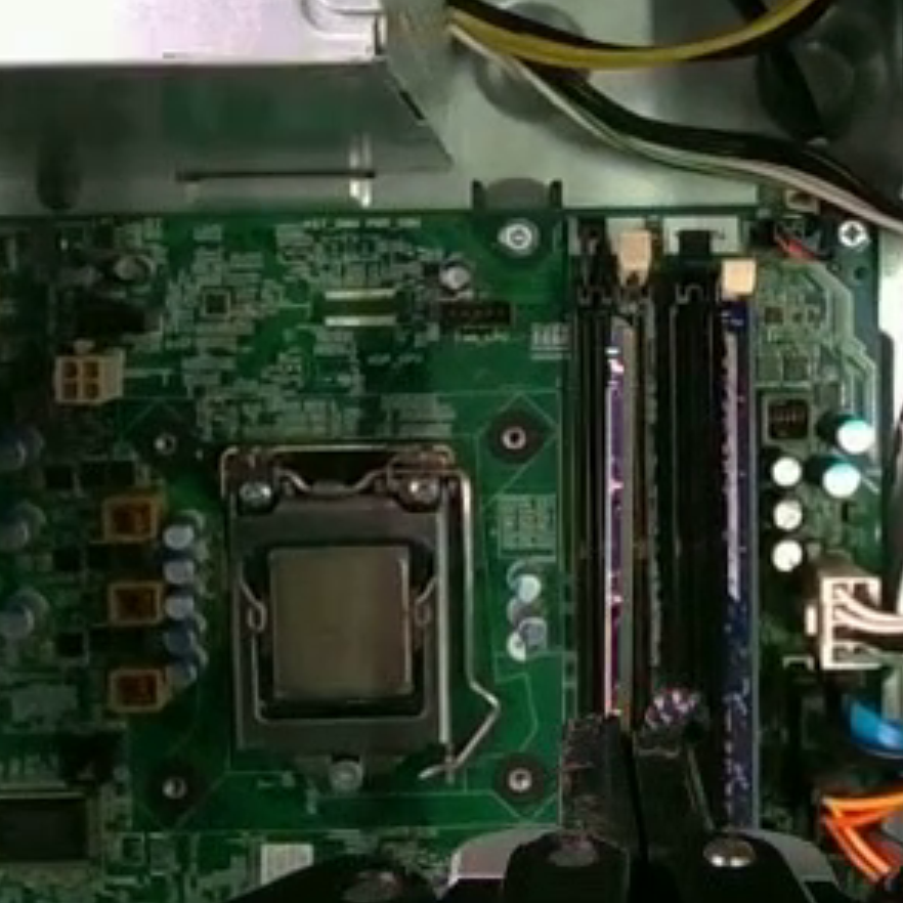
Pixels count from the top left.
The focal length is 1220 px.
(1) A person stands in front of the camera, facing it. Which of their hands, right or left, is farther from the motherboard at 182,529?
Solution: Left.
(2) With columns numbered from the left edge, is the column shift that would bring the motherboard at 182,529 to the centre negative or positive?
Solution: Positive.
